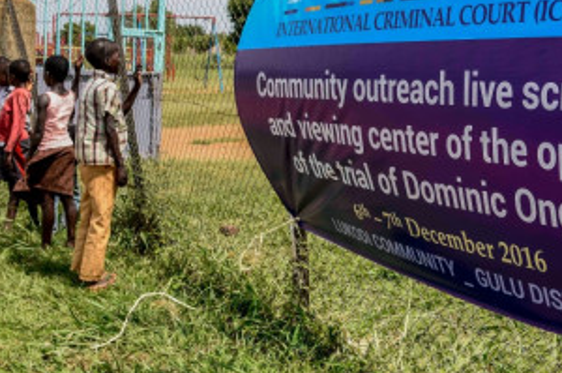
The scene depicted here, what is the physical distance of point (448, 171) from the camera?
8.22 feet

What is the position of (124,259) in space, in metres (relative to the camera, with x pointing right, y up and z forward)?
(-1.07, -0.50, 6.23)

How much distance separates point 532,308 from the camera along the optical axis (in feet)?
7.64

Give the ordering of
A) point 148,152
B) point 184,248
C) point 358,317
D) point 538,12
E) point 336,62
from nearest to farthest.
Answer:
point 538,12 < point 336,62 < point 358,317 < point 184,248 < point 148,152

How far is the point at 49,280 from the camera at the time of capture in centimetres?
583

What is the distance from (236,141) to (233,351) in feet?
3.54

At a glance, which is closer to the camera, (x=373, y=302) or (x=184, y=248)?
(x=373, y=302)

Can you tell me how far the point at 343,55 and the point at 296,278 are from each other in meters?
1.52

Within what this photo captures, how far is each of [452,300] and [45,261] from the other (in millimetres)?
3155

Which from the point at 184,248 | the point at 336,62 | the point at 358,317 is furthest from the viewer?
the point at 184,248

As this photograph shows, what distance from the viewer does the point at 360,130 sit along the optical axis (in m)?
2.98

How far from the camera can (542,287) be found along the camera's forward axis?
226cm

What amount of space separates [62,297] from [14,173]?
230cm

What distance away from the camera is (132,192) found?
22.3 ft

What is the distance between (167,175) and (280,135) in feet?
9.41

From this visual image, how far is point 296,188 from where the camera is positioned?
365cm

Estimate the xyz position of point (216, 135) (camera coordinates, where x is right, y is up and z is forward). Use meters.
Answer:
(-0.38, 0.31, 5.35)

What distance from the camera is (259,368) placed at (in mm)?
4005

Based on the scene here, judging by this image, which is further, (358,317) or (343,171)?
(358,317)

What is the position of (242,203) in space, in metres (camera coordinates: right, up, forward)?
(-0.30, -0.13, 7.08)

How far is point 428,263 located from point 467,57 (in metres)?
0.74

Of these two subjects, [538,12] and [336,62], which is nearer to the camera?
[538,12]

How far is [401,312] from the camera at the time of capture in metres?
4.41
